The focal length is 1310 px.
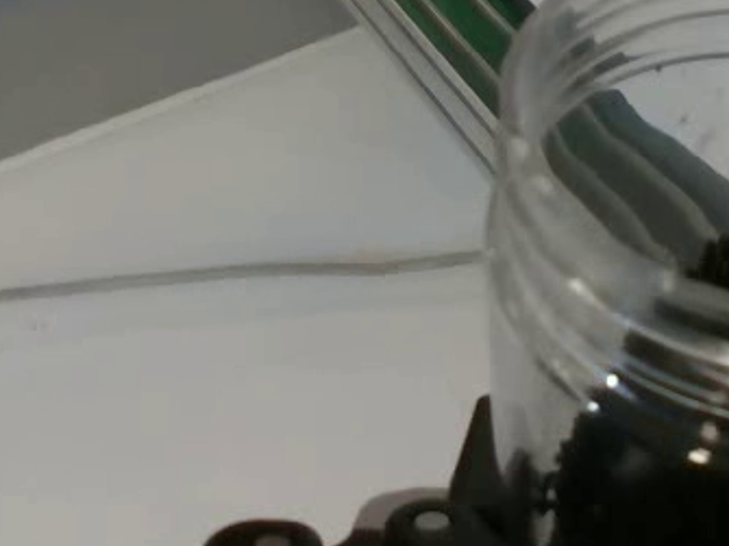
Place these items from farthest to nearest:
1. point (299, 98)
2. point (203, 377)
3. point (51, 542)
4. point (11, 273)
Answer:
point (299, 98) > point (11, 273) > point (203, 377) > point (51, 542)

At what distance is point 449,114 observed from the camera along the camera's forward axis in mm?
802

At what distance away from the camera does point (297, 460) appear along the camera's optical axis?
681 millimetres

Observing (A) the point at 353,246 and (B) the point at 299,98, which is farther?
(B) the point at 299,98

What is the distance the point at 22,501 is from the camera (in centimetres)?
69.1

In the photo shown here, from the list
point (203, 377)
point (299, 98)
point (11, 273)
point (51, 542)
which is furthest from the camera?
point (299, 98)

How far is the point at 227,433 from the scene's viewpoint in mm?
699

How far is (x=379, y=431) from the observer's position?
68.5 cm

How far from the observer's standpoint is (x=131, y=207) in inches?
32.57

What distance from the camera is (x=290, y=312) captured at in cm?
74.9

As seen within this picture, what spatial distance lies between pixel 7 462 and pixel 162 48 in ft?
1.128

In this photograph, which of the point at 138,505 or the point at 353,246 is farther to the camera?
the point at 353,246

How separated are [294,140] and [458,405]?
0.794ft

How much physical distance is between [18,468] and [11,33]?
38.5 centimetres

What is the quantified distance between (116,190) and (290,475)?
0.838 ft

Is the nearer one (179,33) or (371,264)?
(371,264)

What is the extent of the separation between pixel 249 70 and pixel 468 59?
201 mm

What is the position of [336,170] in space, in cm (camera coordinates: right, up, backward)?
(-1.8, 6.4, -82.3)

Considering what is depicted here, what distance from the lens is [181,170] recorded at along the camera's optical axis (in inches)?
33.24

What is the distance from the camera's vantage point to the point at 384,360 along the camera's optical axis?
716mm

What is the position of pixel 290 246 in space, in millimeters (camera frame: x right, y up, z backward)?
(-44, 16, -784)

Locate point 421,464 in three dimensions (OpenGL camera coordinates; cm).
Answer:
(2.9, -9.7, -66.6)

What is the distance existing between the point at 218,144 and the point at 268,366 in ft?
0.632
